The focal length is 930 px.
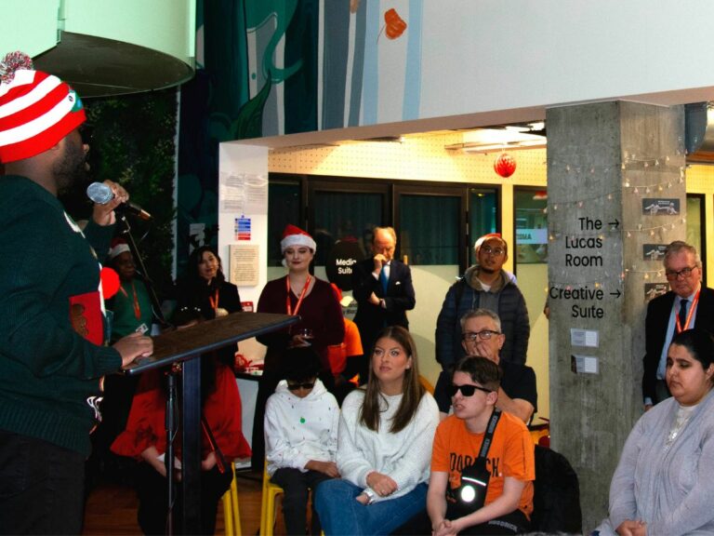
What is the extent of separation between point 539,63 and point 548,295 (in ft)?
4.18

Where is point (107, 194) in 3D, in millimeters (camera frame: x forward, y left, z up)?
(2330, 624, 182)

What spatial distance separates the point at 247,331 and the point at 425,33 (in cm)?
410

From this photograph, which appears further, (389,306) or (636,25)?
(389,306)

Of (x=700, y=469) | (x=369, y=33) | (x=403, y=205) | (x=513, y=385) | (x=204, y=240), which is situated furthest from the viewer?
(x=403, y=205)

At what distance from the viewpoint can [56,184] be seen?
6.55 ft

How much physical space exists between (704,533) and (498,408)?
115 centimetres

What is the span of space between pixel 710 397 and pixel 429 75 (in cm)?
302

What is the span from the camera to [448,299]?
6.03 metres

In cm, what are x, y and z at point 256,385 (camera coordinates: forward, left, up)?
(659, 71, -83)

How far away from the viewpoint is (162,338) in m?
2.12

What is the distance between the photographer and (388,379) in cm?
399

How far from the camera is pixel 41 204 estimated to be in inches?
73.7

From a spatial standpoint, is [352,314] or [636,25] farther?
[352,314]

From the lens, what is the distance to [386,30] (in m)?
6.00

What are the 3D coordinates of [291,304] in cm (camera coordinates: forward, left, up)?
(585, 41, -23)

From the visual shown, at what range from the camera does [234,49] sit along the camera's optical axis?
285 inches

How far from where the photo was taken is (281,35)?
6.92 m

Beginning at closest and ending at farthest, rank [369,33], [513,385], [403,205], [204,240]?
[513,385] < [369,33] < [204,240] < [403,205]

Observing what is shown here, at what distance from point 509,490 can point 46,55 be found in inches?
88.6

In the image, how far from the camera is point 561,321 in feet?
16.9

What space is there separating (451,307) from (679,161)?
1669mm

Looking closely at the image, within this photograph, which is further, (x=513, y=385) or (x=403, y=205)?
(x=403, y=205)
